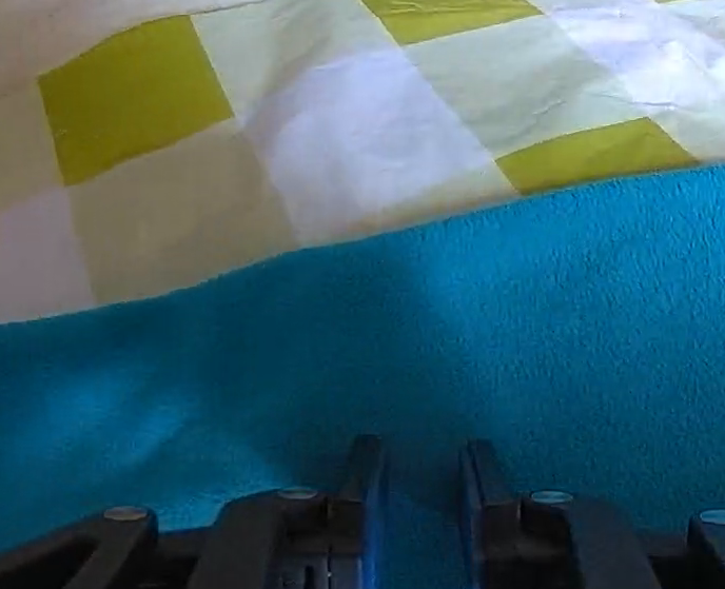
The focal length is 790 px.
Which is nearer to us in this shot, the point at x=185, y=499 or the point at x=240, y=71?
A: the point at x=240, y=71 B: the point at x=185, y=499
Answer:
B
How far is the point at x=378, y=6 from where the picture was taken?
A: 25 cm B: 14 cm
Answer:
A
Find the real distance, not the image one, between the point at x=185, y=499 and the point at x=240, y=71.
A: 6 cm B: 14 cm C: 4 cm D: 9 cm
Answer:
B
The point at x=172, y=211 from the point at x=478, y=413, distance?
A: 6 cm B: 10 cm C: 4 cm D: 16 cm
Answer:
B
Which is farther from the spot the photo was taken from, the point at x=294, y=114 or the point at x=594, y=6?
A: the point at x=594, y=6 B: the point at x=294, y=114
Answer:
A
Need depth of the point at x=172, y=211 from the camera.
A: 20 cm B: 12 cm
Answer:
A
